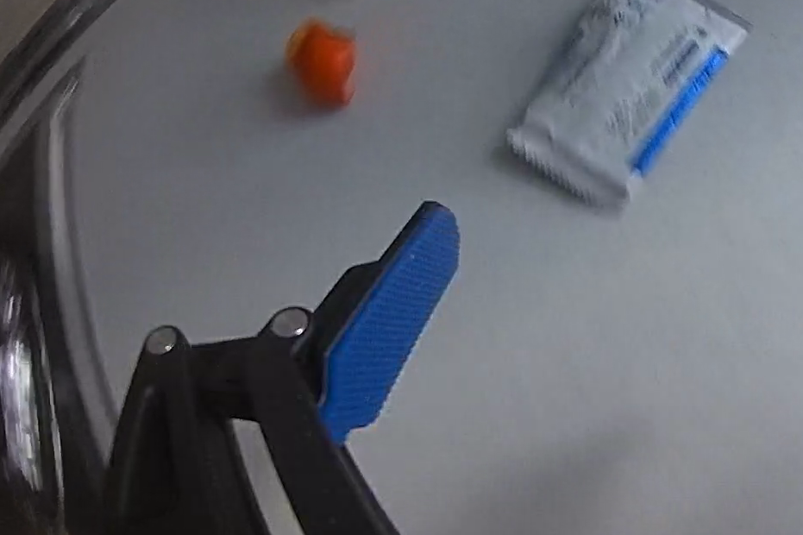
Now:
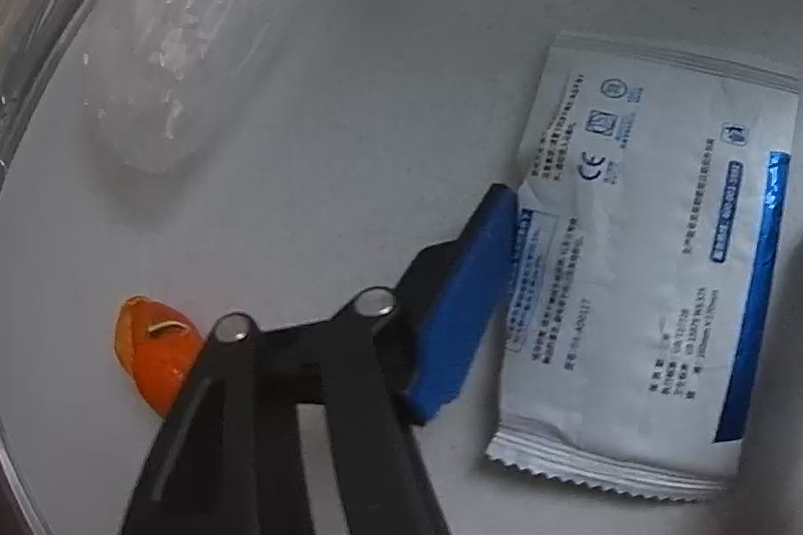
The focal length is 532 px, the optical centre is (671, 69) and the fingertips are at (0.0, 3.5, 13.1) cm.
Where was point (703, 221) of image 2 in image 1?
[667, 62]
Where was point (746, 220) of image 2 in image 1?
[687, 69]
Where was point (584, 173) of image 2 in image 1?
[616, 21]
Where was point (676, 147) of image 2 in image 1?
[667, 26]
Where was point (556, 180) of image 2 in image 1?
[601, 21]
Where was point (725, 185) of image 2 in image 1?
[686, 50]
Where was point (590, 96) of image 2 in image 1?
out of view
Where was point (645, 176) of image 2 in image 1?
[646, 32]
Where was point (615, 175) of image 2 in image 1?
[631, 27]
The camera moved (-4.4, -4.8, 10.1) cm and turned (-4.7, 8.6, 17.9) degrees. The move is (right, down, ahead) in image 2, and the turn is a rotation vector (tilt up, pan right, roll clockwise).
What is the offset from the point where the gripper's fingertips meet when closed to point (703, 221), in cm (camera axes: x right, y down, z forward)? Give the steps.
Match in image 1: (667, 62)
Lens distortion: small
Without the rotation = (667, 62) rotated by (4.7, -8.6, -17.9) degrees = (579, 33)
Parallax in y = 33 - 221 = -188 px
Pixels from centre = 33 - 69 = -36 px
Depth = (focal length · move down - pixels from centre · move ahead) / parallax = (532 · (-4.8) - (-36) · 10.1) / (-188) = (-2553.6 - (-363.6)) / (-188) = -2190 / (-188) = 11.6 cm
Right of the camera = (x - centre x) · depth / focal length = (703 - 671) · 11.6 / 532 = 0.7 cm
Down from the camera = (y - centre y) · depth / focal length = (221 - 69) · 11.6 / 532 = 3.3 cm
From the fingertips = (right, down, depth) - fingertips = (0.7, 3.3, 11.6) - (0.0, 3.5, 13.1) = (0.7, -0.2, -1.5) cm
If I closed now, would that point be between the fingertips? yes
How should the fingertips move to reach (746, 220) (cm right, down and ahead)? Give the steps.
Match in image 1: (687, 69)
Lens distortion: small
Without the rotation = (687, 69) rotated by (4.7, -8.6, -17.9) degrees = (600, 33)
Parallax in y = 33 - 220 = -187 px
Pixels from centre = 33 - 69 = -36 px
Depth = (focal length · move down - pixels from centre · move ahead) / parallax = (532 · (-4.8) - (-36) · 10.1) / (-187) = (-2553.6 - (-363.6)) / (-187) = -2190 / (-187) = 11.7 cm
Right of the camera = (x - centre x) · depth / focal length = (746 - 671) · 11.7 / 532 = 1.6 cm
Down from the camera = (y - centre y) · depth / focal length = (220 - 69) · 11.7 / 532 = 3.3 cm
From the fingertips = (right, down, depth) - fingertips = (1.6, 3.3, 11.7) - (0.0, 3.5, 13.1) = (1.6, -0.2, -1.4) cm
If I closed now, would that point be between the fingertips? yes
